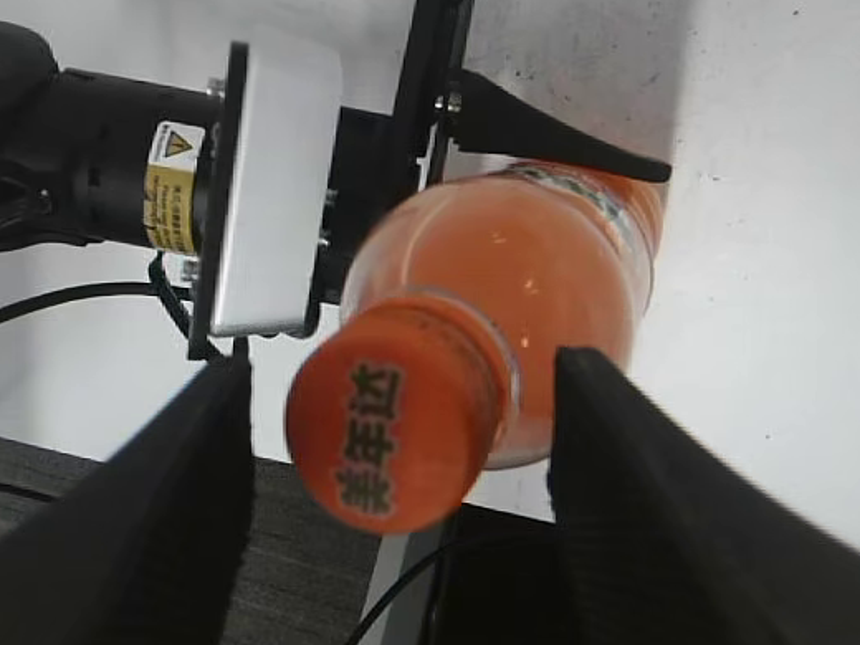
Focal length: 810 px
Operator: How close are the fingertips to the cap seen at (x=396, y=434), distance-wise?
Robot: 12 millimetres.
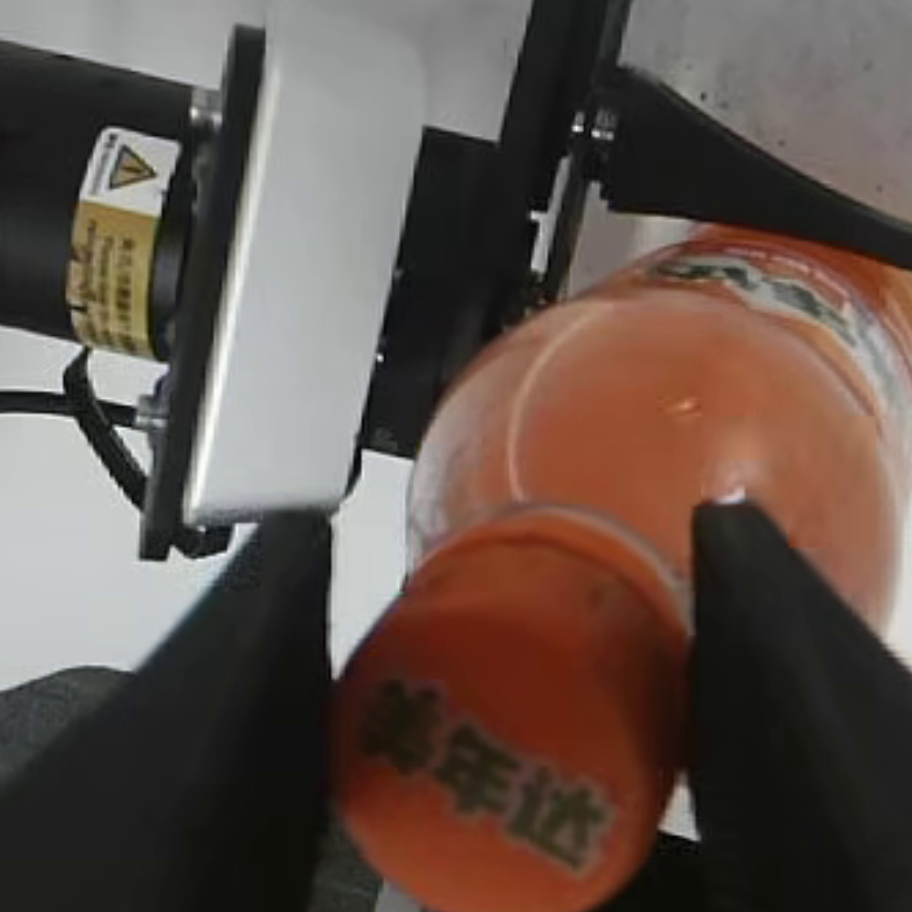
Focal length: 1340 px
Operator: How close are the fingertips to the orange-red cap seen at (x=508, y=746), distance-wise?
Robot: 16 millimetres.
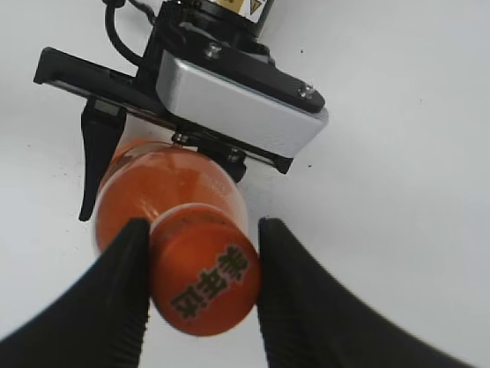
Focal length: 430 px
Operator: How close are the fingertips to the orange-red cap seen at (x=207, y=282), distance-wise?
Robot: 18 millimetres.
